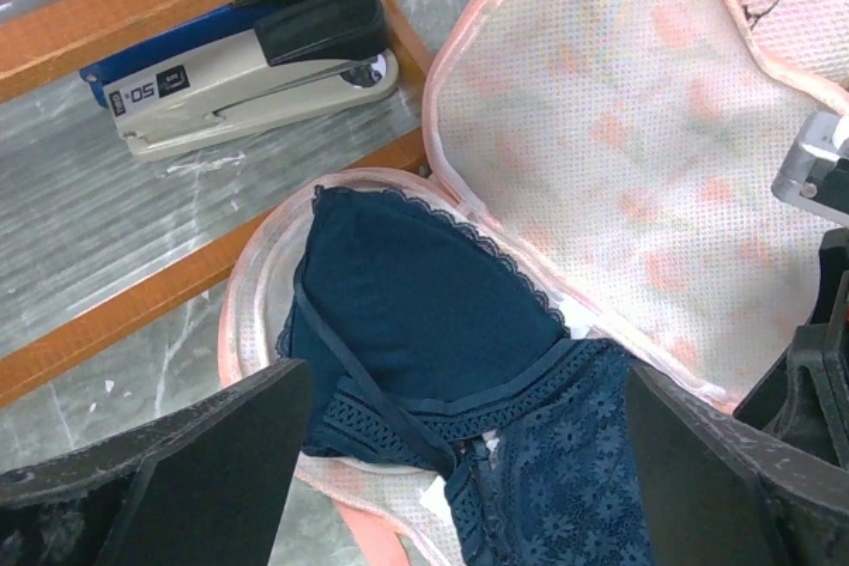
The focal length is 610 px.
the laundry bag near <628, 145> side relative to gripper (left/right) ... right
the stapler near <248, 68> left or right of hand ... left
the bra near <459, 342> L/R ... left
